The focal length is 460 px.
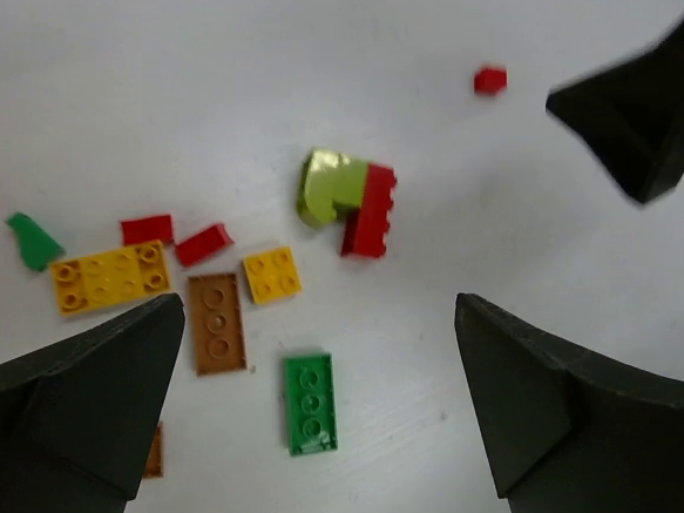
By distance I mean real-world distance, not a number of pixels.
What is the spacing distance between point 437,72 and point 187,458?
332 millimetres

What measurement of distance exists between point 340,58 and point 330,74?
0.053 ft

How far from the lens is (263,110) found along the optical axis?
320 millimetres

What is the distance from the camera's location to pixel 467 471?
0.340 m

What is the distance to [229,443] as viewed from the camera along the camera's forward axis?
0.296 metres

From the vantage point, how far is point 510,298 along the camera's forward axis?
0.362m

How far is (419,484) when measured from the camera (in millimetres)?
329

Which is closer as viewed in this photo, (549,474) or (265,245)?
(549,474)

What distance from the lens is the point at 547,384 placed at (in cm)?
8.6

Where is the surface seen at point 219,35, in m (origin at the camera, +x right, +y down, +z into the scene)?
(-0.085, -0.154, 0.316)

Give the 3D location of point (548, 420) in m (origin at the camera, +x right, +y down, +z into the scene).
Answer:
(0.038, 0.031, 0.086)

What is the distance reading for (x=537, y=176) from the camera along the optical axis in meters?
0.379

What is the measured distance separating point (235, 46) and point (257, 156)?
8.0 centimetres

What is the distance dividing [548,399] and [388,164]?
0.274 m

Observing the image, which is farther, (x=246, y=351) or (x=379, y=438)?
(x=379, y=438)

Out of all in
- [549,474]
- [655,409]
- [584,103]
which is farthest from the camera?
[584,103]

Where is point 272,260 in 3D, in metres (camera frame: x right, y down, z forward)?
(-0.045, 0.002, 0.295)

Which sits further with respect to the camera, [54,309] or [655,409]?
[54,309]

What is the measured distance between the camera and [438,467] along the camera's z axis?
0.334 m

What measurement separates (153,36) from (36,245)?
156mm

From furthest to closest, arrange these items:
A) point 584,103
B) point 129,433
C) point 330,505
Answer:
point 330,505, point 584,103, point 129,433

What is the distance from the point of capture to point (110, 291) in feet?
0.877

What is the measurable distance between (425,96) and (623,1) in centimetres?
23.3
